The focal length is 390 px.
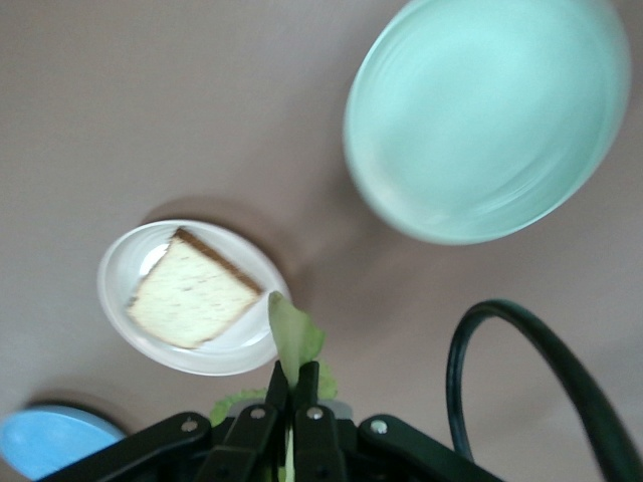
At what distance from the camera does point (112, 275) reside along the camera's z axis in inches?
15.80

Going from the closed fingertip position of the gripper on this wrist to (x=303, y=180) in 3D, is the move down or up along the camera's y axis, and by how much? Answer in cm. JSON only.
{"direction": "up", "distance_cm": 11.6}

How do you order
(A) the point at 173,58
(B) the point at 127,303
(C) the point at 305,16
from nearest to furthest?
1. (C) the point at 305,16
2. (A) the point at 173,58
3. (B) the point at 127,303

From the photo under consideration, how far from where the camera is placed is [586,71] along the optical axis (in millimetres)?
281

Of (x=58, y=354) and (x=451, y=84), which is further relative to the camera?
(x=58, y=354)

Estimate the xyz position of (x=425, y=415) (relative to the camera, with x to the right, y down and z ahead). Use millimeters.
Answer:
(129, 220, 492)

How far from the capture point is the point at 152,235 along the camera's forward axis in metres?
0.377

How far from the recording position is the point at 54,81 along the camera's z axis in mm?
330

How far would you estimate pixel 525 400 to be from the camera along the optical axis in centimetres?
46.5

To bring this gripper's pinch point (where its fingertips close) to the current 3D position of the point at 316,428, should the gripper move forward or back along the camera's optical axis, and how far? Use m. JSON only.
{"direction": "back", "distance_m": 0.053}

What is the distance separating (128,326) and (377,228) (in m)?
0.301

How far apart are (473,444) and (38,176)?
23.54 inches

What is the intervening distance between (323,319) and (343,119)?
0.217 meters

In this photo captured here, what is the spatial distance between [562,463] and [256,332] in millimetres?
447

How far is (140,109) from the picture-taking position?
336mm

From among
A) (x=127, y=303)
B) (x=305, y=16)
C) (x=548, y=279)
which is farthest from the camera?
(x=127, y=303)

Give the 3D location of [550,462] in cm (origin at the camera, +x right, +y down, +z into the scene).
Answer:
(30.4, 29.6, 51.7)

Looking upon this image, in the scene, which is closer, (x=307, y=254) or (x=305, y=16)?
(x=305, y=16)

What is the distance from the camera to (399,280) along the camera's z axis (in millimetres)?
396

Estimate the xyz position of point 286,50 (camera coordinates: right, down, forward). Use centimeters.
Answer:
(-2.9, -15.1, 30.3)

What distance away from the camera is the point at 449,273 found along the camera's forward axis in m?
0.387

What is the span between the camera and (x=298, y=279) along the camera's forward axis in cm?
40.8

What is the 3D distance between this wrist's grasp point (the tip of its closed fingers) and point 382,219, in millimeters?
226

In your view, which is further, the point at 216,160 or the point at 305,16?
the point at 216,160

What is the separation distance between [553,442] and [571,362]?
50.4cm

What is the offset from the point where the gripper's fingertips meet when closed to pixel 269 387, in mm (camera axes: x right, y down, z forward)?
(-8, -9, -28)

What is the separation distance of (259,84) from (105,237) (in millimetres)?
232
